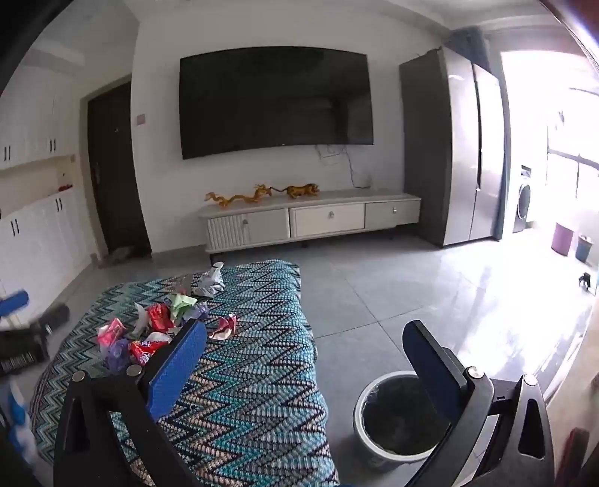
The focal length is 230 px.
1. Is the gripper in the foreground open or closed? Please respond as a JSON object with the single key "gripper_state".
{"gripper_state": "open"}
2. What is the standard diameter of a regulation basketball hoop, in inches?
A regulation basketball hoop has an inside diameter of 18 inches.
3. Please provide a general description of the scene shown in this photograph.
The photograph shows a bright room with a grey tiled floor, a large television on a white wall, a low cabinet beneath it and a tall grey refrigerator to the right. In the foreground, a collection of colourful crumpled items rests on a zigzag-patterned cloth, and an open bin stands on the floor nearby. The dark jaws of a gripper are visible at the bottom of the view.
4. Which lies at the greater depth: the wall-mounted TV at <277, 101> or the dark liner at <397, 416>?
the wall-mounted TV
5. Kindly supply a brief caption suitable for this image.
Gripper view of a living room
6. distance from camera to the surface at <295, 174> in m?
1.77 m
